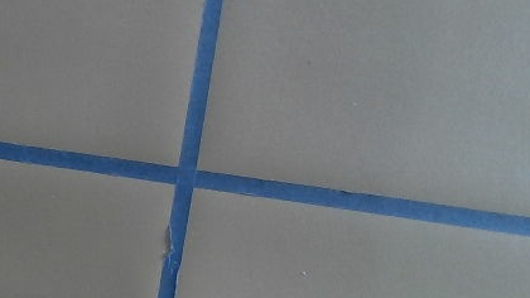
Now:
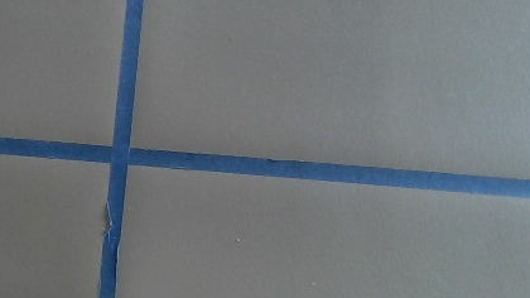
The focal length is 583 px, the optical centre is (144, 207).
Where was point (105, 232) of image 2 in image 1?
[165, 256]
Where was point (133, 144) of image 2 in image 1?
[200, 166]
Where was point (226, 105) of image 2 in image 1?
[301, 131]
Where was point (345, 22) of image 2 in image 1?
[433, 50]
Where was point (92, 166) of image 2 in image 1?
[156, 186]
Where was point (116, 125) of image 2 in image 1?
[184, 145]
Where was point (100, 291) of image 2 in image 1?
out of view
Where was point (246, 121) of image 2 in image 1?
[321, 150]
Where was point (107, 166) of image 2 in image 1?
[172, 187]
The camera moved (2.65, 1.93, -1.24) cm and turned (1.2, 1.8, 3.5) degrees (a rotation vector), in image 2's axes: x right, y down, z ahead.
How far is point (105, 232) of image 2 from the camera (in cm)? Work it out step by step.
Match in image 1: (165, 256)
Lens distortion: small
Without the rotation = (165, 256) rotated by (-1.2, -1.8, -3.5) degrees = (150, 267)
Parallax in x = 150 - 105 = 45 px
Pixels from centre = 150 - 144 = 6 px
Depth = (focal length * move right - pixels from centre * move ahead) / parallax = (583 * 2.65 - 6 * (-1.24)) / 45 = (1544.95 - (-7.44)) / 45 = 1552.39 / 45 = 34.5 cm
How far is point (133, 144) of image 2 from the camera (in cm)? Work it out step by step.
Match in image 1: (200, 166)
Lens distortion: small
Without the rotation = (200, 166) rotated by (-1.2, -1.8, -3.5) degrees = (179, 176)
Parallax in x = 179 - 133 = 46 px
Pixels from centre = 179 - 144 = 35 px
Depth = (focal length * move right - pixels from centre * move ahead) / parallax = (583 * 2.65 - 35 * (-1.24)) / 46 = (1544.95 - (-43.4)) / 46 = 1588.35 / 46 = 34.5 cm
